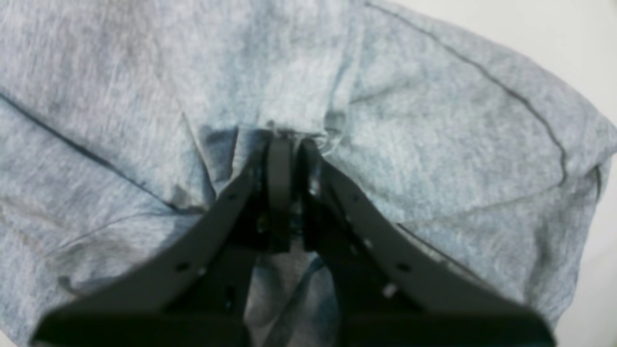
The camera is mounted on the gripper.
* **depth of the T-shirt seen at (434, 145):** 0.12 m
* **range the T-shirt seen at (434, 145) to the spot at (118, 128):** 0.14 m
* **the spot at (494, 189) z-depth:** 0.12 m
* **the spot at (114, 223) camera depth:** 0.12 m
